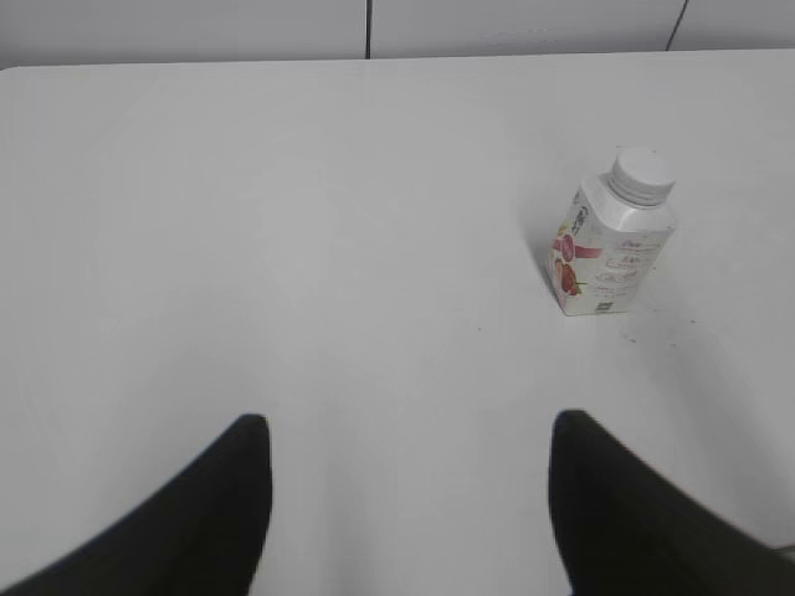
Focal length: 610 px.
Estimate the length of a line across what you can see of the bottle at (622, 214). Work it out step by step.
Actual size ≈ 12.9 cm
Opposite edges: (566, 314), (657, 154)
Apparent size = √((657 − 566)² + (314 − 154)²) = 184 px
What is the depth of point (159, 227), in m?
0.481
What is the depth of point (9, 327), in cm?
40.6
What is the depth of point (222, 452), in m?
0.100
